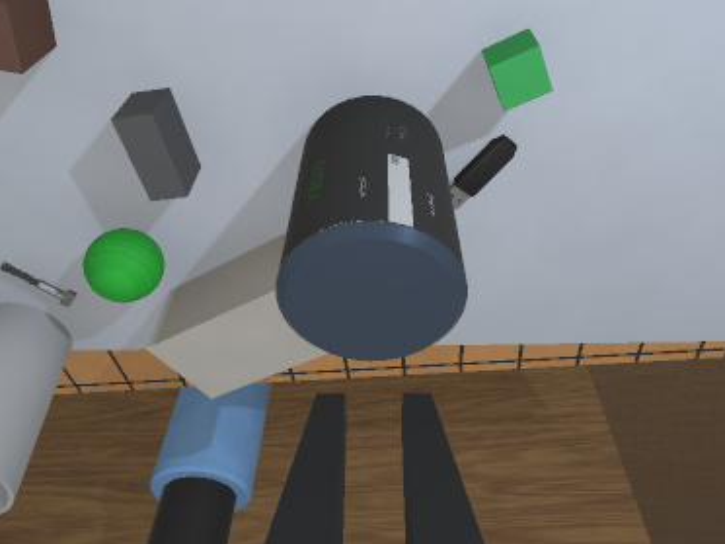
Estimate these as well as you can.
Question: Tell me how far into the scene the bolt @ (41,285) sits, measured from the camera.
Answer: 35.2 centimeters

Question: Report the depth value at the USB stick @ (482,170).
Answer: 28.7 centimeters

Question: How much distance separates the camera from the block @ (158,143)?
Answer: 25.7 centimeters

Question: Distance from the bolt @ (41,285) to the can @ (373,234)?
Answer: 26.3 centimeters

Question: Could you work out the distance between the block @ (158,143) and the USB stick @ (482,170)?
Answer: 16.1 centimeters

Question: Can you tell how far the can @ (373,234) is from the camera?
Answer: 18.9 centimeters

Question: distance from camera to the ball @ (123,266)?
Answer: 29.9 centimeters

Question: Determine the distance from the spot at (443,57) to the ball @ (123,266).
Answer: 19.8 centimeters

